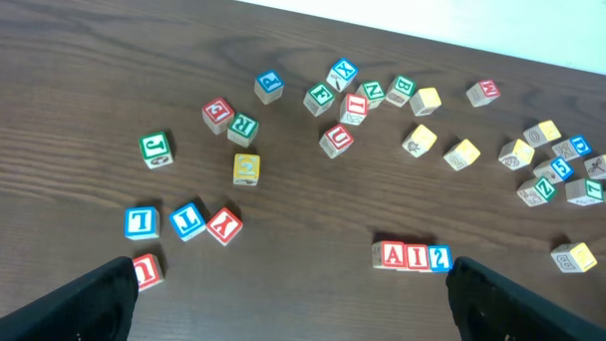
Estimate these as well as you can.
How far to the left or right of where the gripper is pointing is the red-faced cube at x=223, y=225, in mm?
73 mm left or so.
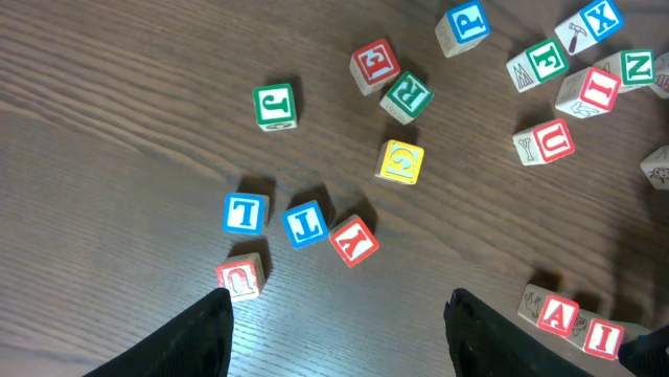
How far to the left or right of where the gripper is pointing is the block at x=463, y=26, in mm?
102 mm right or so.
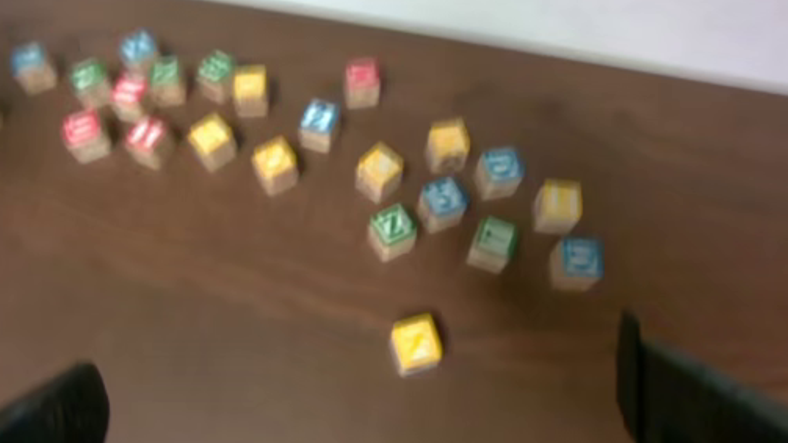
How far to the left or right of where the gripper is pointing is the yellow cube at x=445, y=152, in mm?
85 mm right or so.
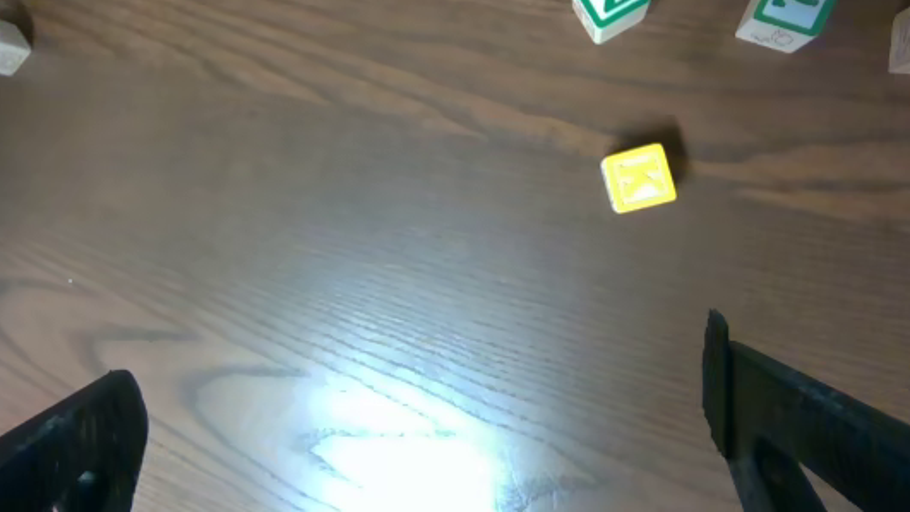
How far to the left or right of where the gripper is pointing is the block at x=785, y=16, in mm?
180 mm right or so.
